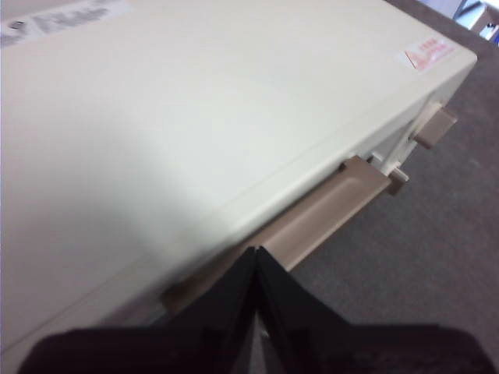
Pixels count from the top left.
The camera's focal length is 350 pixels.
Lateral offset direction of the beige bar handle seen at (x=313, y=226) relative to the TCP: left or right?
The beige bar handle seen at (x=313, y=226)? right.
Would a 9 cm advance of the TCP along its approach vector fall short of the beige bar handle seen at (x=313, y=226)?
No.
